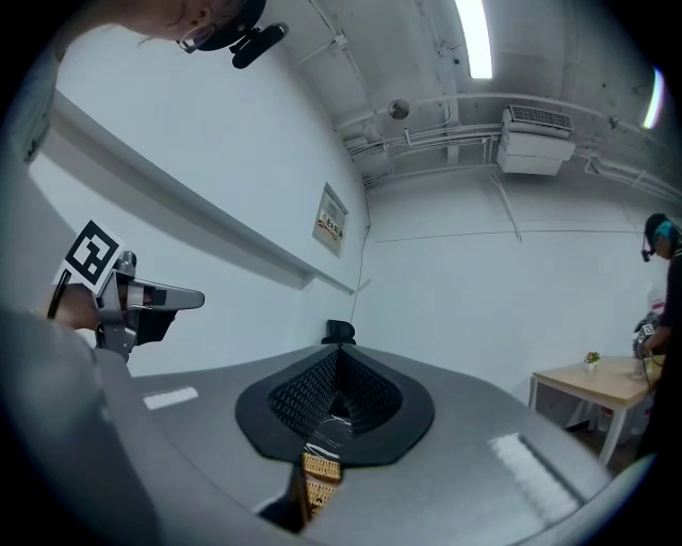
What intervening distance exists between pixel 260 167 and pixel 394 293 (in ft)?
5.00

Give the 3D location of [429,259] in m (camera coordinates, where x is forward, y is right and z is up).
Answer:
(1.538, 0.900, 0.070)

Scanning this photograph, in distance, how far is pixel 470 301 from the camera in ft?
4.00

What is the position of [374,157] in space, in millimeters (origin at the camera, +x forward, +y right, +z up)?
(1754, 395, 1358)

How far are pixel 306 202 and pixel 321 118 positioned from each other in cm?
98.3

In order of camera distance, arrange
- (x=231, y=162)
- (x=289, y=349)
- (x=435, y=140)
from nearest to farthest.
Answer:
(x=231, y=162) < (x=289, y=349) < (x=435, y=140)

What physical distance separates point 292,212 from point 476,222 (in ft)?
6.02

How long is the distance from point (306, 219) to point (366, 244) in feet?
3.42

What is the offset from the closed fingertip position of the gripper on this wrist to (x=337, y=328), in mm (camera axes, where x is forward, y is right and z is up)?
(1142, -38, -454)

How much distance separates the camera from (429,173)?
185.4cm

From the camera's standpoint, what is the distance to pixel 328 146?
1.32 metres

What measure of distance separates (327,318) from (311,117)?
1737 mm

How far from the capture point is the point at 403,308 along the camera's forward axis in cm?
148.9

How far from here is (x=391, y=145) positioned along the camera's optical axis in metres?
1.56

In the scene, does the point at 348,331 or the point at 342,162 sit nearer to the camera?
the point at 348,331

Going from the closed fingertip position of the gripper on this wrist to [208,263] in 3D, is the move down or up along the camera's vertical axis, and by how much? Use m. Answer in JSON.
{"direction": "up", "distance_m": 0.065}

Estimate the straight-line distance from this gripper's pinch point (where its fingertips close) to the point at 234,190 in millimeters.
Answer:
786

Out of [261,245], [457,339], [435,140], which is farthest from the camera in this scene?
[435,140]

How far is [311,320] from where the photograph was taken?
112.1cm

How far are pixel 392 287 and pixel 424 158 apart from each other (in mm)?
1806

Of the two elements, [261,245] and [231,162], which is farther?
[261,245]

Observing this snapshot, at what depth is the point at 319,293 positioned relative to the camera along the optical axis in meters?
1.21

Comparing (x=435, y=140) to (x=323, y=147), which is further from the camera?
(x=435, y=140)

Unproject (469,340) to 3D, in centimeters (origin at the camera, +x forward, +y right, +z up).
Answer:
(110.2, 109.4, -64.3)

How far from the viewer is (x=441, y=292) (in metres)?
1.38

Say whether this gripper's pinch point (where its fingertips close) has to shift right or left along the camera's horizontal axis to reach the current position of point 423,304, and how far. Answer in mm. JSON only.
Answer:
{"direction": "right", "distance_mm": 778}

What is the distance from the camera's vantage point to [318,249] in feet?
3.74
